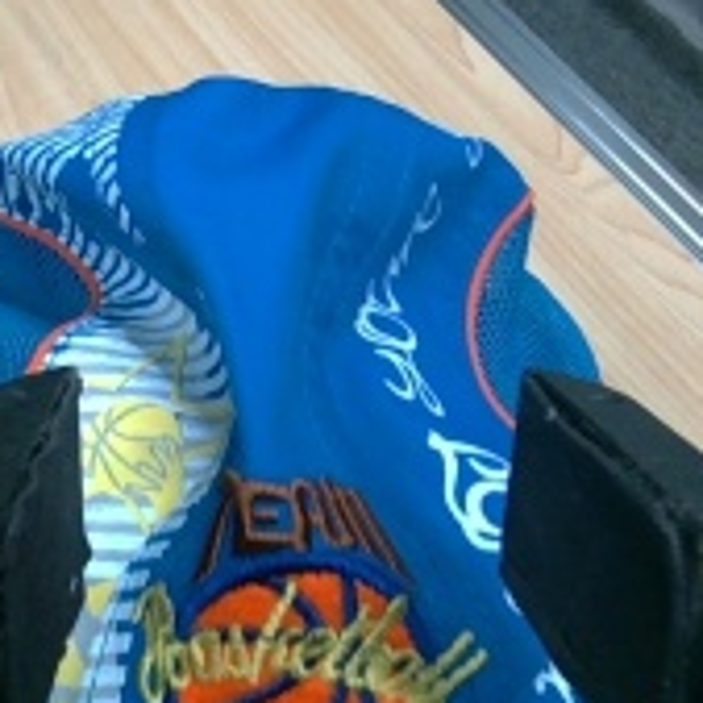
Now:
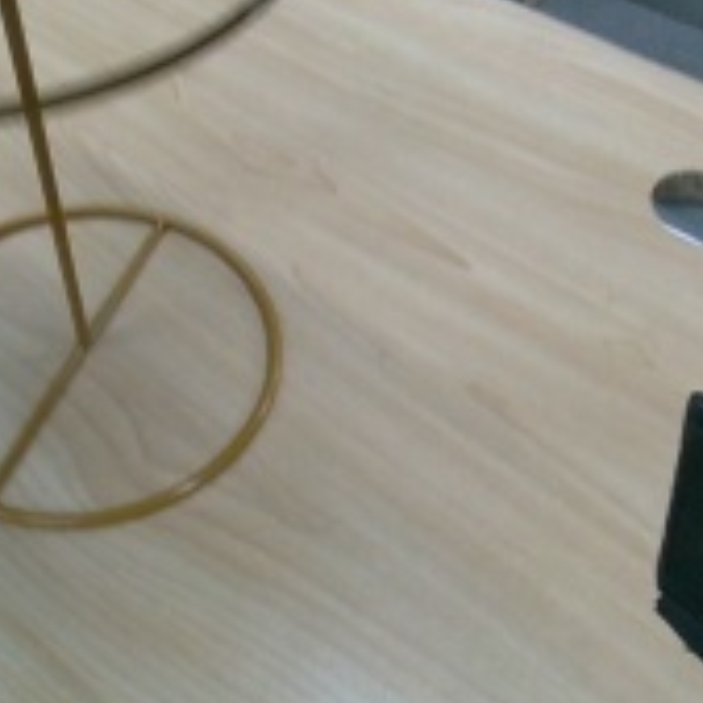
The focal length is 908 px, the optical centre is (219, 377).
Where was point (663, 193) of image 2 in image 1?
out of view
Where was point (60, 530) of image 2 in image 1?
out of view
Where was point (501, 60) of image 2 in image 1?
[697, 379]
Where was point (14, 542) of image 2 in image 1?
out of view
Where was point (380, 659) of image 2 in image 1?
out of view
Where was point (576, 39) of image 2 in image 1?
out of view
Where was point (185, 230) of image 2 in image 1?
hidden
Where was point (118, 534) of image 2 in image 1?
out of view
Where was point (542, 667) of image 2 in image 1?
out of view
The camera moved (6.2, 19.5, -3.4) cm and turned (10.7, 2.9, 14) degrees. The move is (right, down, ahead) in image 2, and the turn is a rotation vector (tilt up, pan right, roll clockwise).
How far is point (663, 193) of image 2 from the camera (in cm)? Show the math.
In image 1: out of view, so can't triangulate
Estimated depth ≈ 41.5 cm
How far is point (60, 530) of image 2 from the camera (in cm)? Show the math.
In image 1: out of view, so can't triangulate
Estimated depth ≈ 31.7 cm
